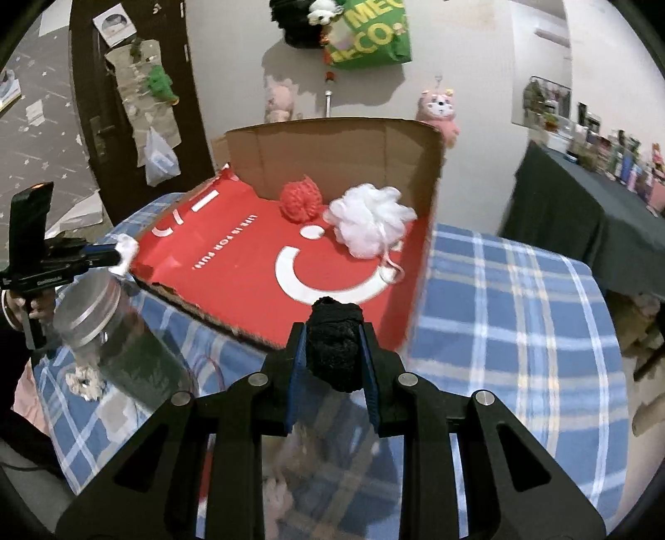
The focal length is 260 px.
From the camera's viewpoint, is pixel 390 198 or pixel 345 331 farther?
pixel 390 198

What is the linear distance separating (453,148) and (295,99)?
2.639 ft

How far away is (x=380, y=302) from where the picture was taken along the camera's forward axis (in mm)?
244

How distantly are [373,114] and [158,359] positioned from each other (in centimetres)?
120.4

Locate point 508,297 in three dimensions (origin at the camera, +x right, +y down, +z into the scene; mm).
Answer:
(192, 35, 227)

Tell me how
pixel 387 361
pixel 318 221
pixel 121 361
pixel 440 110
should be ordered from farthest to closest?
pixel 440 110, pixel 318 221, pixel 121 361, pixel 387 361

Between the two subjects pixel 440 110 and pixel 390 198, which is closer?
pixel 390 198

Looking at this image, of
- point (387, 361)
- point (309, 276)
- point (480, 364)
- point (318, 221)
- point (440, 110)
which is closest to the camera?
point (387, 361)

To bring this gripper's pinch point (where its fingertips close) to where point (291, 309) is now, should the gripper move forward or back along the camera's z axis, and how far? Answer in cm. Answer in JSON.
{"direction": "forward", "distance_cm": 11.7}

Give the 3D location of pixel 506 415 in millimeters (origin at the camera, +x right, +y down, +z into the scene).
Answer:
(53, 46, 54)

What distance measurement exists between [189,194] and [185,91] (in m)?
1.435

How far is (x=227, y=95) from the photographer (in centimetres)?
120.5

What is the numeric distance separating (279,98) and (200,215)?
0.982 metres

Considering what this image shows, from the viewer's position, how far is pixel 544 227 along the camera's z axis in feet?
2.084

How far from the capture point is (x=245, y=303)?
257mm

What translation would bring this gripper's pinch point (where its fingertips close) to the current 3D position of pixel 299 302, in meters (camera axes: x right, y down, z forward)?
(-0.031, 0.001, 0.124)

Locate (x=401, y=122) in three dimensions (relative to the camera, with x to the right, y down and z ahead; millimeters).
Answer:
(90, -179, 279)

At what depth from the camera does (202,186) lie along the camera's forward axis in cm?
37.8

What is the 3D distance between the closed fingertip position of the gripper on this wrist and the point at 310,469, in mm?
103

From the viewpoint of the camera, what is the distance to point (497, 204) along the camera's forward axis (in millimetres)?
1026

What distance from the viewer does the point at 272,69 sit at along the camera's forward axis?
3.353 feet

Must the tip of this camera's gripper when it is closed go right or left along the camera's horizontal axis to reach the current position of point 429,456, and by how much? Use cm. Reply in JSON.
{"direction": "right", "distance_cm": 2.3}

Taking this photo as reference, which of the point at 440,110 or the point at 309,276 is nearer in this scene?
the point at 309,276

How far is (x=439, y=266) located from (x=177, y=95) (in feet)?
5.591

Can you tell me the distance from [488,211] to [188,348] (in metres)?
1.299

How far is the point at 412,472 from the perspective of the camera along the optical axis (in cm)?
4.2

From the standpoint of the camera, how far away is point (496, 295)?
0.232m
